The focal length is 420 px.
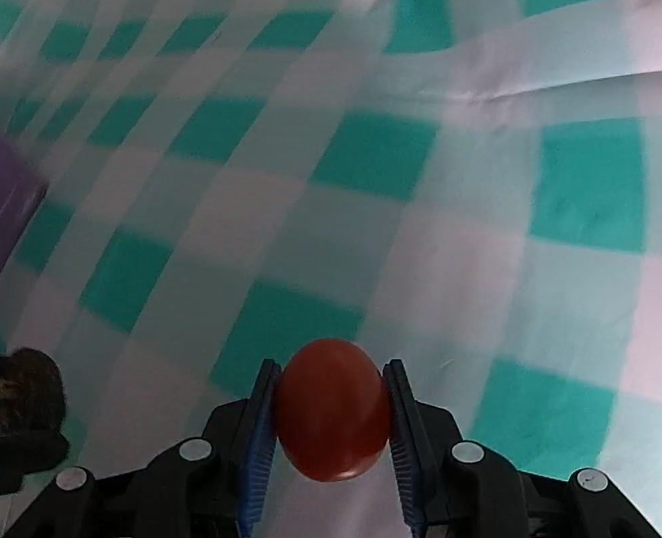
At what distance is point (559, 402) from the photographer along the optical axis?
14.0cm

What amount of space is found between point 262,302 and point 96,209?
16.4 centimetres

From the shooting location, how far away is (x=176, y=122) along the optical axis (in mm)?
280

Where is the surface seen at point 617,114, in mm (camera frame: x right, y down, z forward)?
(159, -87, 178)

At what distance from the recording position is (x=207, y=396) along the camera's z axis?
0.592 ft

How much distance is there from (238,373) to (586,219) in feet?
0.584

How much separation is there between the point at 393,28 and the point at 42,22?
17.98 inches

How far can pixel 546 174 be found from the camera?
0.603ft

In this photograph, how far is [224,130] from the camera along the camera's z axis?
0.259 m

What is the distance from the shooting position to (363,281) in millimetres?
186

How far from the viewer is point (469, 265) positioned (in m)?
0.177

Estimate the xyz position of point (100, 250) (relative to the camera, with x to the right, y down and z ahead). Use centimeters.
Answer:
(-15.1, -1.3, 24.2)

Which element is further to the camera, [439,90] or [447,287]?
[439,90]

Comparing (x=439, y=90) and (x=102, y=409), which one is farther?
(x=439, y=90)

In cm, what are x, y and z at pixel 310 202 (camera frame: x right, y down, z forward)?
(-1.1, -3.5, 21.4)

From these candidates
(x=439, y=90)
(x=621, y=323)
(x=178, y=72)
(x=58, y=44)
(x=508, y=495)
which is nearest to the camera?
(x=508, y=495)

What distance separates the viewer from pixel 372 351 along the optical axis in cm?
17.1

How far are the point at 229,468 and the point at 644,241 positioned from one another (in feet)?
0.637

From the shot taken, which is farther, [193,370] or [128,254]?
[128,254]

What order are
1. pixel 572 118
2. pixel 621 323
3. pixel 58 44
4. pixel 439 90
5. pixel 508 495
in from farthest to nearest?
pixel 58 44
pixel 439 90
pixel 572 118
pixel 621 323
pixel 508 495

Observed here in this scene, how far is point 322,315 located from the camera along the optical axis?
184 mm

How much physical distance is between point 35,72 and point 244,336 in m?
0.476

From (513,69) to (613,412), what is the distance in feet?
0.611
